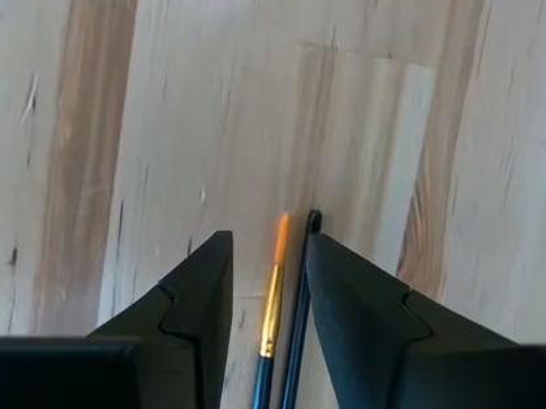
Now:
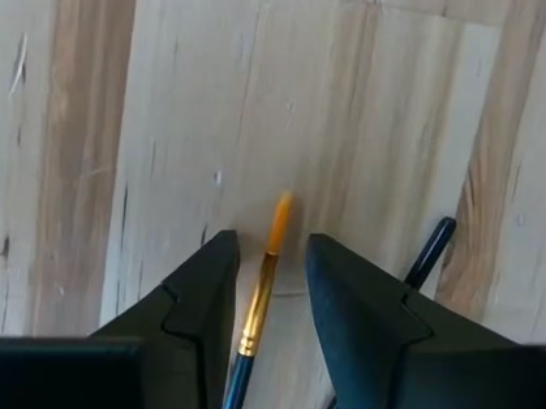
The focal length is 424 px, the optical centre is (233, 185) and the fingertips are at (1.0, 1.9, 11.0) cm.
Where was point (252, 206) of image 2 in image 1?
[232, 218]
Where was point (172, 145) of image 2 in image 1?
[162, 166]
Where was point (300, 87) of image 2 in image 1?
[271, 117]
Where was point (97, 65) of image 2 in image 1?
[97, 99]
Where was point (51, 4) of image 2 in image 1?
[59, 47]
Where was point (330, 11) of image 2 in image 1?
[294, 54]
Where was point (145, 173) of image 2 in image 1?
[138, 191]
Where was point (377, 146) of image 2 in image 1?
[337, 166]
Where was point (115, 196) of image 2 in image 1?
[112, 211]
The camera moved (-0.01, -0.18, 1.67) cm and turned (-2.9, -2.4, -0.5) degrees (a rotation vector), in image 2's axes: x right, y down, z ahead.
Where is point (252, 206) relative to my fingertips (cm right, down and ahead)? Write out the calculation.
In image 1: (232, 218)
Lens distortion: small
Corrected for the turn = (232, 218) rotated by (2.9, 2.4, 0.5) degrees = (250, 197)
Shift in y = 197 - 206 = -9 px, too small to triangulate
Depth by eye ≈ 10.5 cm
Right of the camera = (x - centre x) * depth / focal length = (252 - 233) * 10.5 / 424 = 0.5 cm
Down from the camera = (y - centre y) * depth / focal length = (206 - 185) * 10.5 / 424 = 0.5 cm
From the fingertips = (right, down, depth) - fingertips = (0.5, 0.5, 10.5) - (1.0, 1.9, 11.0) = (-0.5, -1.4, -0.5) cm
Is that point where the fingertips would close? maybe
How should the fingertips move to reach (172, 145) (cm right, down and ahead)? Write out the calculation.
In image 1: (162, 166)
Lens distortion: small
Corrected for the turn = (162, 166) rotated by (2.9, 2.4, 0.5) degrees = (180, 144)
Shift in x = 180 - 172 = 8 px, too small to triangulate
Depth by eye ≈ 10.1 cm
Right of the camera = (x - centre x) * depth / focal length = (172 - 233) * 10.1 / 424 = -1.5 cm
Down from the camera = (y - centre y) * depth / focal length = (145 - 185) * 10.1 / 424 = -1.0 cm
From the fingertips = (right, down, depth) - fingertips = (-1.5, -1.0, 10.1) - (1.0, 1.9, 11.0) = (-2.5, -2.9, -0.9) cm
Is that point where the fingertips would close? no
